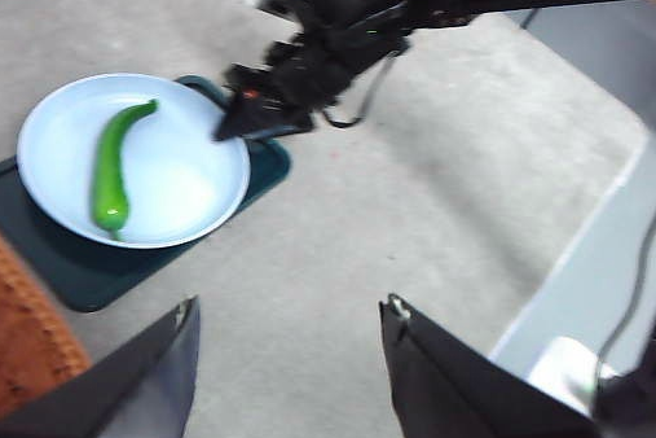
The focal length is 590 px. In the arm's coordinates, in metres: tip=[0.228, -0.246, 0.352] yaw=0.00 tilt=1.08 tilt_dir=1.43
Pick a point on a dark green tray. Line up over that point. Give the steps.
Dark green tray: at (89, 274)
Spot straight below the gripper: below the picture
Error right in the picture ≈ -0.089 m
Error up in the picture ≈ 0.196 m
Picture right, in the arm's axes = (cos(yaw), sin(yaw)) = (cos(0.00), sin(0.00)) = (1.000, 0.000)
Picture up, in the arm's axes = (-sin(yaw), cos(yaw)) = (0.000, 1.000)
Move = error right × picture right + error up × picture up = -0.089 × (1.000, 0.000) + 0.196 × (0.000, 1.000) = (-0.089, 0.196) m
Target = tip + move = (0.228, -0.246) + (-0.089, 0.196) = (0.139, -0.050) m
Length of the move = √((-0.089)² + 0.196²) = 0.215 m
Lined up to begin with (within 0.02 m)? 0.215 ≥ 0.02, so no
